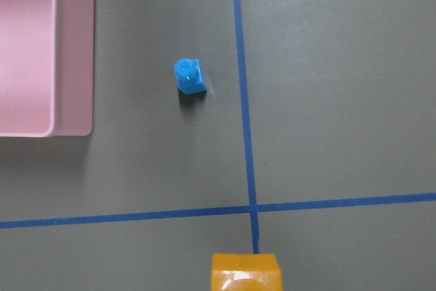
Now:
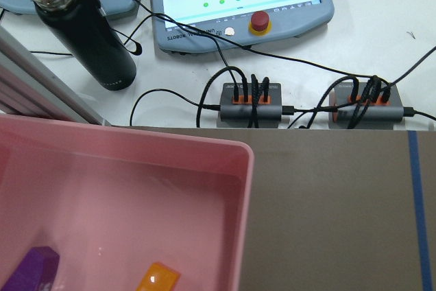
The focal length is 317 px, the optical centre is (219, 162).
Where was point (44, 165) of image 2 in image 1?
out of view
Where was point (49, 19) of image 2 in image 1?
out of view
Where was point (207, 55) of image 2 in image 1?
out of view
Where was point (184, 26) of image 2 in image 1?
out of view
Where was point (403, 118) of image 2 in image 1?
out of view
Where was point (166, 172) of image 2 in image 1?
out of view
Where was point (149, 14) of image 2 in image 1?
out of view
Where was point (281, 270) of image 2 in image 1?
[133, 48]
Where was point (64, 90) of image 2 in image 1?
out of view
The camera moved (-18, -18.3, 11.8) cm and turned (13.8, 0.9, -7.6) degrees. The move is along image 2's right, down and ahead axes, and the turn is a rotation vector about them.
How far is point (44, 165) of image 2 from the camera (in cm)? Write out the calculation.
Same point in image 1: out of view, so can't triangulate
Estimated depth ≈ 40.3 cm
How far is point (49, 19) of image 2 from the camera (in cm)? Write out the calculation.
Same point in image 1: out of view, so can't triangulate
Estimated depth ≈ 38.3 cm
